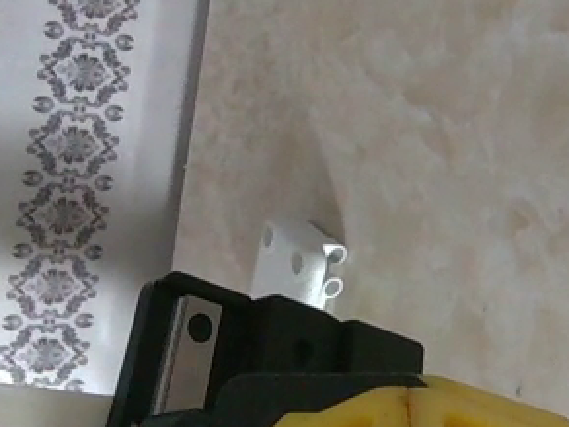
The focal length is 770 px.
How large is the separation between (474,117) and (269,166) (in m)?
0.19

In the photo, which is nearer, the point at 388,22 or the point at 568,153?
the point at 568,153

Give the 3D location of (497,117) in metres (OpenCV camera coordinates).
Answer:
(0.090, -0.040, 0.315)

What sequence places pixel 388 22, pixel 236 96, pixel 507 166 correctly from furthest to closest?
pixel 236 96 → pixel 388 22 → pixel 507 166

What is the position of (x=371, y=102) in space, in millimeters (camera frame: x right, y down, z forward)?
(46, -59, 399)

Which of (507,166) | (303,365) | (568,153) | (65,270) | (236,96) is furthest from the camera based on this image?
(65,270)

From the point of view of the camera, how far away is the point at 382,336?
0.18 meters

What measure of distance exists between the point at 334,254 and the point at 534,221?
0.14m

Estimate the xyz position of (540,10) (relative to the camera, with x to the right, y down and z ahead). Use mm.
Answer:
(104, -82, 295)

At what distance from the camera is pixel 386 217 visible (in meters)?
0.38

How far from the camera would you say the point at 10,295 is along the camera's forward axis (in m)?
0.66

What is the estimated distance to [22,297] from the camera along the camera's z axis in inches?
26.13

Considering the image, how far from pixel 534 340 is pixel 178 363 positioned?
17.2 cm

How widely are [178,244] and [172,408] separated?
0.47 m

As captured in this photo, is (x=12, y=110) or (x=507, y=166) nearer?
(x=507, y=166)

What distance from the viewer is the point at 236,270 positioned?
531mm

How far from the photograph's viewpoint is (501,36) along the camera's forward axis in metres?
0.31

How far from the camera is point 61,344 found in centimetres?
68.7

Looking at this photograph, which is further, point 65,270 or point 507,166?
point 65,270

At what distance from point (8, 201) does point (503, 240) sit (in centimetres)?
45.1

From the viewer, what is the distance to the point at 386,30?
0.39m

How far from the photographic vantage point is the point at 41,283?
26.31 inches

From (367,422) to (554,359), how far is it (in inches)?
8.80
